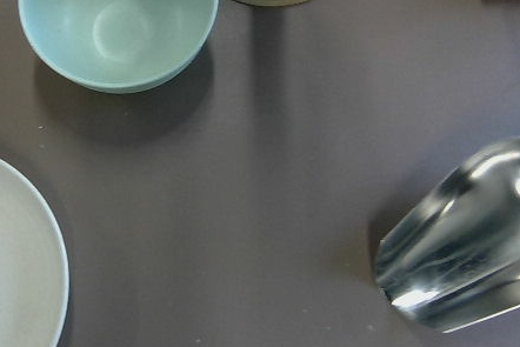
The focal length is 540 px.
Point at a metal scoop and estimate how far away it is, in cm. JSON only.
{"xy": [478, 251], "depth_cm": 34.8}
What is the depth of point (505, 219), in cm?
34.9
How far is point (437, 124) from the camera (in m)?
0.391
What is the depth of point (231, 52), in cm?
41.1
